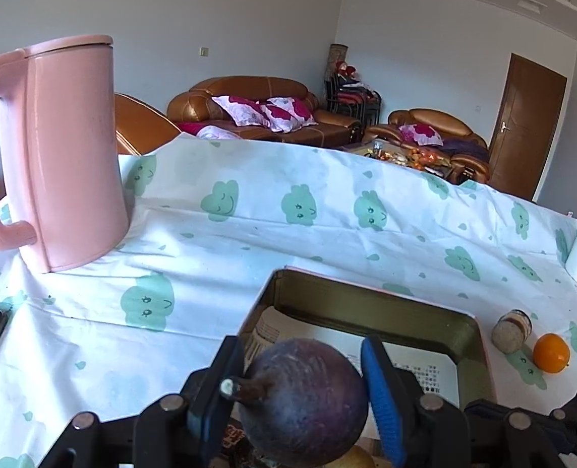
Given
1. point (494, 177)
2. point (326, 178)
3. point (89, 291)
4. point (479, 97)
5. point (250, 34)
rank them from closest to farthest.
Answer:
point (89, 291), point (326, 178), point (250, 34), point (479, 97), point (494, 177)

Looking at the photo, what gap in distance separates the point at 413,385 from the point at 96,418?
0.096 meters

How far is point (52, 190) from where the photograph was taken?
21.3 centimetres

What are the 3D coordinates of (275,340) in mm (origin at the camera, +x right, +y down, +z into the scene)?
(-10, 73, 203)

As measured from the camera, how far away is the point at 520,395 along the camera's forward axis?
0.547ft

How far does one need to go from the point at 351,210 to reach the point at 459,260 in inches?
5.95

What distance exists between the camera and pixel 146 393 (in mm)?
152

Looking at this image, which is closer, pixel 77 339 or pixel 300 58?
pixel 77 339

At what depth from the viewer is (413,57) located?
361.4 centimetres

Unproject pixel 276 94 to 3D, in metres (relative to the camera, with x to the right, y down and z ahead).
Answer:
(-0.142, -1.495, 3.057)

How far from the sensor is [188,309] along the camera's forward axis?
219mm

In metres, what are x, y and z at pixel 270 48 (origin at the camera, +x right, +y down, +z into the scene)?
(-0.233, -2.176, 3.121)

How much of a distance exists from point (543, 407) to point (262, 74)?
3665mm

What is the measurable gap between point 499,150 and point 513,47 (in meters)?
1.582

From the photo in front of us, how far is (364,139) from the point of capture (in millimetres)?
3349

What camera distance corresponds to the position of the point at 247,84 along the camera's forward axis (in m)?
2.791

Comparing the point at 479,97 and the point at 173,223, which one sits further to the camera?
the point at 479,97

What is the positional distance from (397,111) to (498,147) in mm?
1514

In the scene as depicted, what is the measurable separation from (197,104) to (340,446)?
8.560 ft

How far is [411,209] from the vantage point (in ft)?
1.311

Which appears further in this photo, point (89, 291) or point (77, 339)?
point (89, 291)

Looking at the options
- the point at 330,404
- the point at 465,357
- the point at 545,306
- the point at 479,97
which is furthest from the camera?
the point at 479,97

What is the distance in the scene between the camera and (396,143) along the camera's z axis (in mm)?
3168
